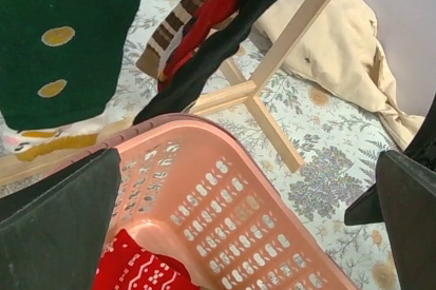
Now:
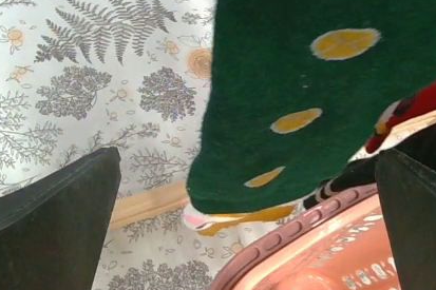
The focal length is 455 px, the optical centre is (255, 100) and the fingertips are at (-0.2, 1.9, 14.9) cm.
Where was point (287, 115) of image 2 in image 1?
[49, 29]
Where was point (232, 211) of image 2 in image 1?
[38, 127]
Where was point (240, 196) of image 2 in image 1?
[39, 108]
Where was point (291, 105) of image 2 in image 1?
[48, 21]
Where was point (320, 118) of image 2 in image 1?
[75, 36]
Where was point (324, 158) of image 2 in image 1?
[94, 75]
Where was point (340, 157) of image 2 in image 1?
[107, 76]
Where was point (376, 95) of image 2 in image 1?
[106, 18]
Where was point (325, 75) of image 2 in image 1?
out of view
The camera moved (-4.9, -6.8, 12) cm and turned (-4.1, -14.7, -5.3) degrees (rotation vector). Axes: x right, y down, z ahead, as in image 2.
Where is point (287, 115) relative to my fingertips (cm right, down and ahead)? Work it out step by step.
Same point in image 1: (49, 29)
Lens distortion: small
With the camera's turn undone = (49, 29) rotated by (4.1, 14.7, 5.3) degrees = (184, -11)
Disparity in y = -11 - 115 = -126 px
Pixels from centre = -11 - 100 = -111 px
Depth = (focal length * move down - pixels from centre * move ahead) / disparity = (455 * (-6.8) - (-111) * 12) / (-126) = (-3094 - (-1332)) / (-126) = -1762 / (-126) = 14.0 cm
Right of the camera = (x - centre x) * depth / focal length = (287 - 255) * 14.0 / 455 = 1.0 cm
Down from the camera = (y - centre y) * depth / focal length = (115 - 100) * 14.0 / 455 = 0.5 cm
From the fingertips = (right, down, depth) - fingertips = (1.0, 0.5, 14.0) - (-0.2, 1.9, 14.9) = (1.2, -1.4, -0.9) cm
Would the fingertips close on that exact spot? maybe
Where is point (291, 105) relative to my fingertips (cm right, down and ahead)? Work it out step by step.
Same point in image 1: (48, 21)
Lens distortion: small
With the camera's turn undone = (48, 21) rotated by (4.1, 14.7, 5.3) degrees = (183, -18)
Disparity in y = -18 - 105 = -123 px
Pixels from centre = -18 - 100 = -118 px
Depth = (focal length * move down - pixels from centre * move ahead) / disparity = (455 * (-6.8) - (-118) * 12) / (-123) = (-3094 - (-1416)) / (-123) = -1678 / (-123) = 13.6 cm
Right of the camera = (x - centre x) * depth / focal length = (291 - 255) * 13.6 / 455 = 1.1 cm
Down from the camera = (y - centre y) * depth / focal length = (105 - 100) * 13.6 / 455 = 0.1 cm
From the fingertips = (right, down, depth) - fingertips = (1.1, 0.1, 13.6) - (-0.2, 1.9, 14.9) = (1.3, -1.8, -1.3) cm
Would the fingertips close on that exact spot? no
